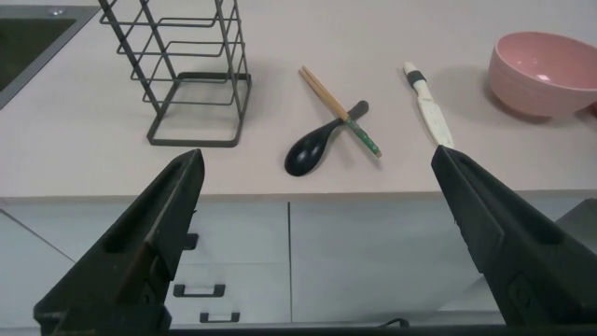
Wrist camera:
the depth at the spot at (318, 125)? about 42.2 centimeters
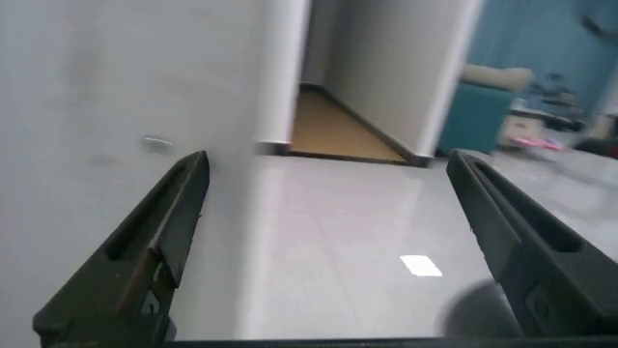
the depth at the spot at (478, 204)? about 9.5 centimeters
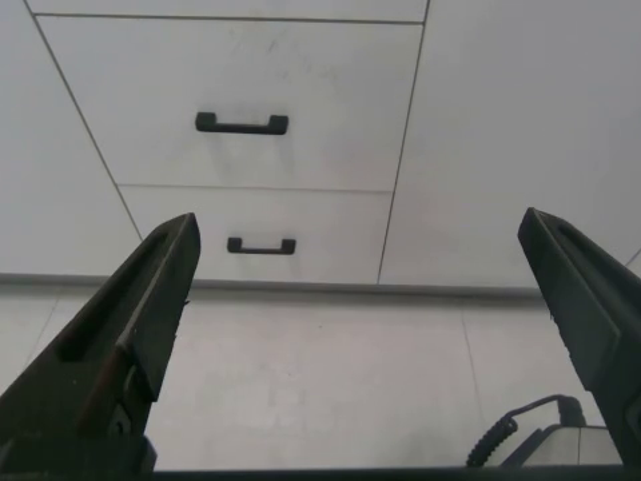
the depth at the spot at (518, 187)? about 57.3 centimeters
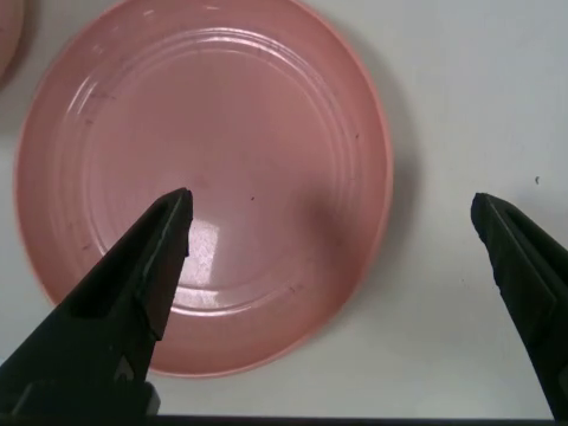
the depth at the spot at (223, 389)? about 20.3 centimeters
